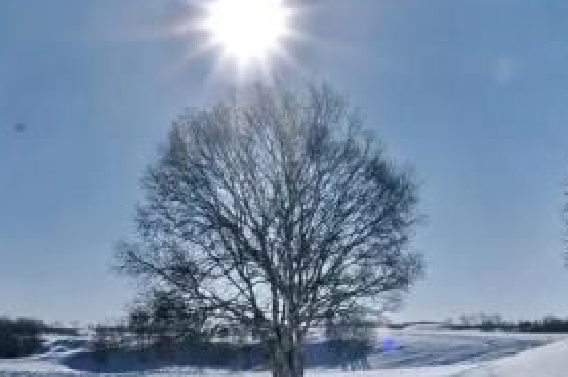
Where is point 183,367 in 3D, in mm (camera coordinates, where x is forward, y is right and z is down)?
(48697, -6828, 12289)

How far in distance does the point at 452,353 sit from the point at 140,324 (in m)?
25.7

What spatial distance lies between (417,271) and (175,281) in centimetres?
705

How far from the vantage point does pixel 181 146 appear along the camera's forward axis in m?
20.7

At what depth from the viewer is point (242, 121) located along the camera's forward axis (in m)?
20.8

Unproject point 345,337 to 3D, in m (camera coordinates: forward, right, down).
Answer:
(21.37, 1.89, 4.52)

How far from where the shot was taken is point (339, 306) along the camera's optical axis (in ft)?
66.0

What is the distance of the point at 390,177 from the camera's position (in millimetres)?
20683

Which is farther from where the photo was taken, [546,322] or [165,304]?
[546,322]

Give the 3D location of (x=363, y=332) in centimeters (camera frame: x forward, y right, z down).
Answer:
(2126, 244, 438)

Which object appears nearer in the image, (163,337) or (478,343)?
(163,337)

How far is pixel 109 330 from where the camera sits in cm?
2249

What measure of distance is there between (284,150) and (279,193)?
1.28 m

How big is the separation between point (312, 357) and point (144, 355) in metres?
31.0

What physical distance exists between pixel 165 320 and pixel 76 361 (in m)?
38.4

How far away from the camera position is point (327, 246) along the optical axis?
20.2 metres

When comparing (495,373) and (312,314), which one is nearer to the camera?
(495,373)

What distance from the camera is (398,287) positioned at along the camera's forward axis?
2059 centimetres

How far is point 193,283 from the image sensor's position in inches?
786

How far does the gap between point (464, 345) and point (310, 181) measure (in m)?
27.6

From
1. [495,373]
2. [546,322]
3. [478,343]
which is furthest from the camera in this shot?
[546,322]

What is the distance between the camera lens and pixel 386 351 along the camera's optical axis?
1782 inches

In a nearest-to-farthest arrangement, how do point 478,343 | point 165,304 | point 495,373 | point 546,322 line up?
point 495,373 → point 165,304 → point 478,343 → point 546,322
